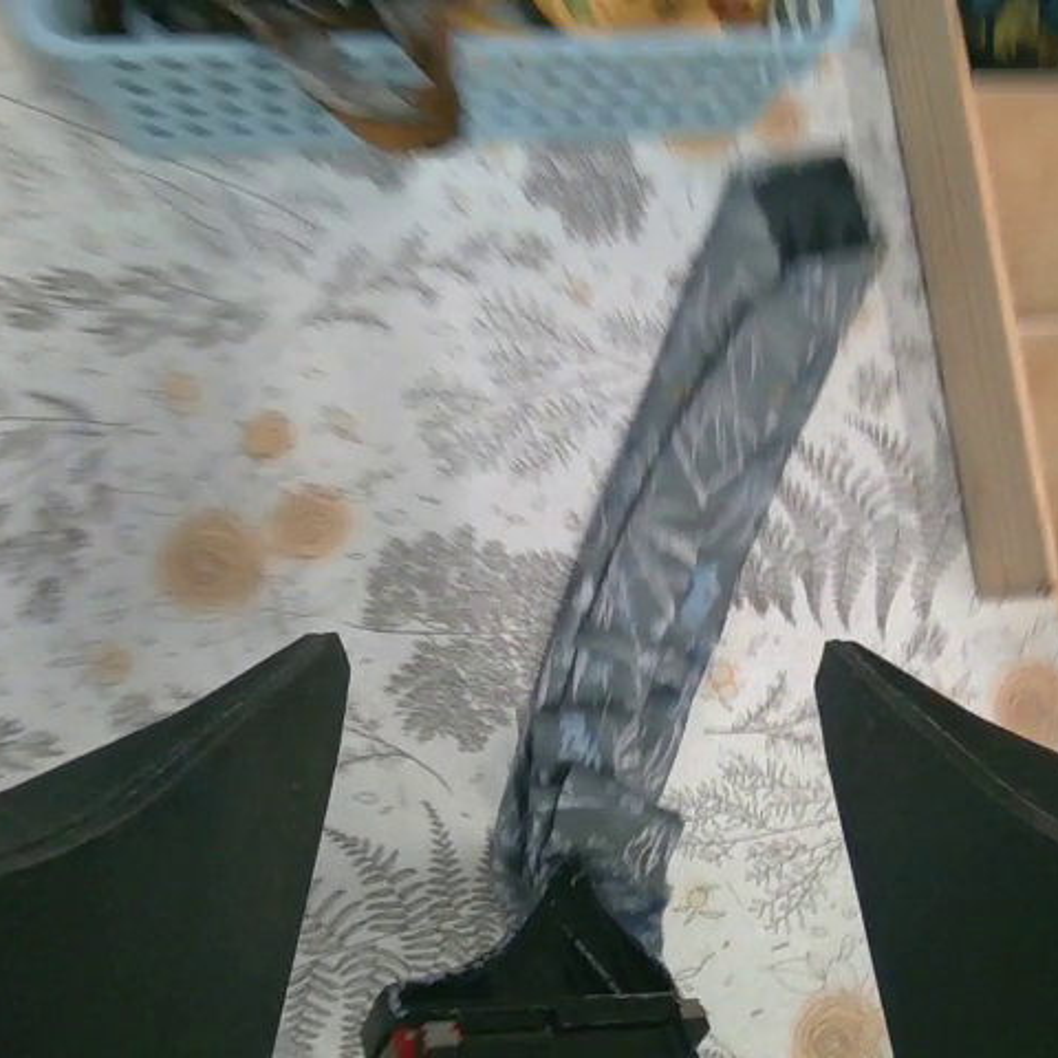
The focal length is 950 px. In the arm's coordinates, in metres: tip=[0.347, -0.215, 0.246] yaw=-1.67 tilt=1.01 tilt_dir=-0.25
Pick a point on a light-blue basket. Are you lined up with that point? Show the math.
Light-blue basket: at (188, 93)
Spot straight below the gripper: (457, 654)
Offset right in the picture: about -0.103 m
Offset up in the picture: about 0.194 m
Picture right, in the arm's axes = (cos(yaw), sin(yaw)) = (cos(-1.67), sin(-1.67)) = (-0.099, -0.995)
Picture up, in the arm's axes = (-sin(yaw), cos(yaw)) = (0.995, -0.099)
Move = offset right * picture right + offset up * picture up = -0.103 * (-0.099, -0.995) + 0.194 * (0.995, -0.099) = (0.203, 0.083) m
Goal = tip + move = (0.347, -0.215) + (0.203, 0.083) = (0.550, -0.132) m
Distance to move = sqrt(0.203^2 + 0.083^2) = 0.219 m
Lined up (within 0.02 m)? 0.219 >= 0.02, so no
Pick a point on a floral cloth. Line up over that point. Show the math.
Floral cloth: at (124, 417)
Spot straight below the gripper: (457, 654)
Offset right in the picture: about -0.130 m
Offset up in the picture: about 0.091 m
Picture right, in the arm's axes = (cos(yaw), sin(yaw)) = (cos(-1.67), sin(-1.67)) = (-0.099, -0.995)
Picture up, in the arm's axes = (-sin(yaw), cos(yaw)) = (0.995, -0.099)
Move = offset right * picture right + offset up * picture up = -0.130 * (-0.099, -0.995) + 0.091 * (0.995, -0.099) = (0.103, 0.120) m
Goal = tip + move = (0.347, -0.215) + (0.103, 0.120) = (0.450, -0.095) m
Distance to move = sqrt(0.103^2 + 0.120^2) = 0.158 m
Lined up before the move (within 0.02 m)? 0.158 >= 0.02, so no
